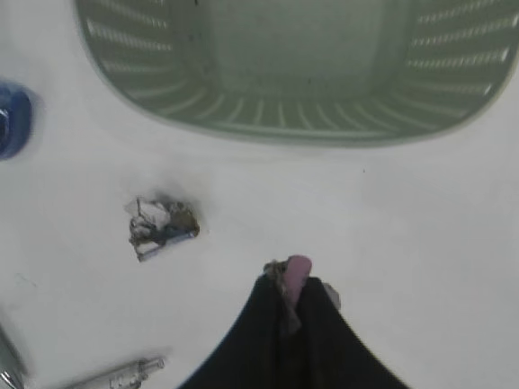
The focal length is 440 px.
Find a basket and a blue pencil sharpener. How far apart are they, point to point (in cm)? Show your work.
Basket: pixel (306, 130), depth ≈ 24.2 cm
Blue pencil sharpener: pixel (13, 119), depth ≈ 22.0 cm
Gap across the image ≈ 14.6 cm
Depth gap = 24.2 − 22.0 = 2.2 cm
Total distance = √(gap across the image² + depth gap²) = √(14.6² + 2.2²) = 14.8 cm
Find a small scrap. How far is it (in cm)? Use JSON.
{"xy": [297, 268], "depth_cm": 11.8}
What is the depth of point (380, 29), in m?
0.231
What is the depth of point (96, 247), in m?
0.249
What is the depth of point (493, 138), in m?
0.249
